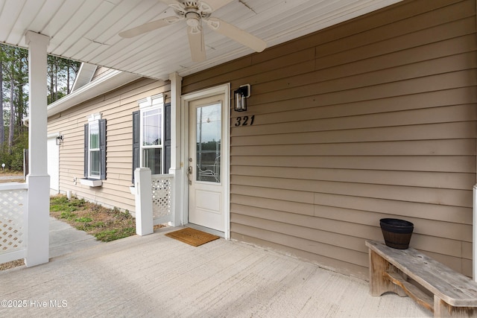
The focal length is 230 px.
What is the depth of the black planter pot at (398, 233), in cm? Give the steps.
Opposite edges: (380, 227), (414, 227)
True size: about 26.5 cm
Size in pixels = 414 - 380 = 34 px
Depth = focal length * true size / size in pixels = 230 * 26.5 / 34 = 179.3 cm
